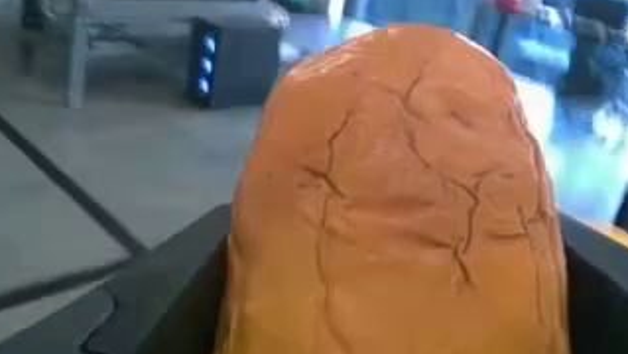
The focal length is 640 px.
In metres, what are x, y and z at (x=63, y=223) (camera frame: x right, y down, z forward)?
(-0.825, 0.149, 2.145)

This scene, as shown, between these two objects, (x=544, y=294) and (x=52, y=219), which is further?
(x=52, y=219)

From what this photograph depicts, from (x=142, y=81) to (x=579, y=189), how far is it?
7.926 feet

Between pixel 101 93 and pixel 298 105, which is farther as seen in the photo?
pixel 101 93

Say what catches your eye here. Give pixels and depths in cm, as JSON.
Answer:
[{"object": "orange fruit", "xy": [388, 252], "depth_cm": 7.6}]

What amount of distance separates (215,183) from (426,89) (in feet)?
8.529

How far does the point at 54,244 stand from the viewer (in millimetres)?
2031

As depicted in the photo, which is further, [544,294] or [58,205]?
[58,205]

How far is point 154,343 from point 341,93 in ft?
0.127

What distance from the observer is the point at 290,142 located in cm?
8.4

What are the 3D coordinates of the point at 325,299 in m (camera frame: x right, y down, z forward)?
(0.001, 0.014, 0.075)

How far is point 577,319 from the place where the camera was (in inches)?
3.27

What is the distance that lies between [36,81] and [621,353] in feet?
11.694

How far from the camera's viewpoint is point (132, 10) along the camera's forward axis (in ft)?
10.263

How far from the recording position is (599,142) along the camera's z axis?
3.455m

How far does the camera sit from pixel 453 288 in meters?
0.075

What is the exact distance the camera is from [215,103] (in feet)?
11.263

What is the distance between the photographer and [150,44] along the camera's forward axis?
12.372ft
